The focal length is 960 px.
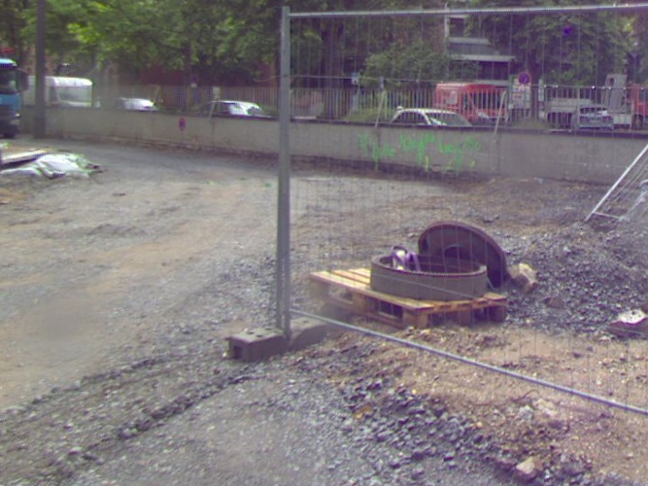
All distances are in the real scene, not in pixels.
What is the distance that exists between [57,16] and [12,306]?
128 ft

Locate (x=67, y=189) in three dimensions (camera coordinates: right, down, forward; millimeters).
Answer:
(-4078, -906, 17258)

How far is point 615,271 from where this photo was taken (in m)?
6.69

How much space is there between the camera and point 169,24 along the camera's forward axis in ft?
123

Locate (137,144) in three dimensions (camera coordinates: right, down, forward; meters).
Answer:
(-5.73, -3.11, 32.80)

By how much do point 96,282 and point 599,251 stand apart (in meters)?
4.23

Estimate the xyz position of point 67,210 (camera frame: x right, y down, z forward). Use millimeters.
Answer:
(-3325, -474, 14145)

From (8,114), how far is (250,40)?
28435 mm

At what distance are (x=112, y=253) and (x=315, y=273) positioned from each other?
111 inches

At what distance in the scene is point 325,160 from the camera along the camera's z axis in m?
23.7

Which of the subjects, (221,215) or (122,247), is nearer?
(122,247)

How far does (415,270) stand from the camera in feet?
22.5

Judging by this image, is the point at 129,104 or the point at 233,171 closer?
the point at 233,171

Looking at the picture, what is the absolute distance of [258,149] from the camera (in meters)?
26.4

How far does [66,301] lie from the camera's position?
7937 millimetres

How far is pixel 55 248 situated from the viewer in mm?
10753

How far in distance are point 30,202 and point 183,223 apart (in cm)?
356

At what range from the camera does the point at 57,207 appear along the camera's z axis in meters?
14.5

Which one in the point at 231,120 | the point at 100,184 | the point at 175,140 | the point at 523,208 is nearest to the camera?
the point at 523,208

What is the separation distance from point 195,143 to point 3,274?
2037 centimetres

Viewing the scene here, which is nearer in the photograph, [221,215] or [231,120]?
[221,215]

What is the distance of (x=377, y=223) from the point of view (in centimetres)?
1172

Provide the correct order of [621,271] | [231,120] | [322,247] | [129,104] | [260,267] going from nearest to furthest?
1. [621,271]
2. [260,267]
3. [322,247]
4. [231,120]
5. [129,104]
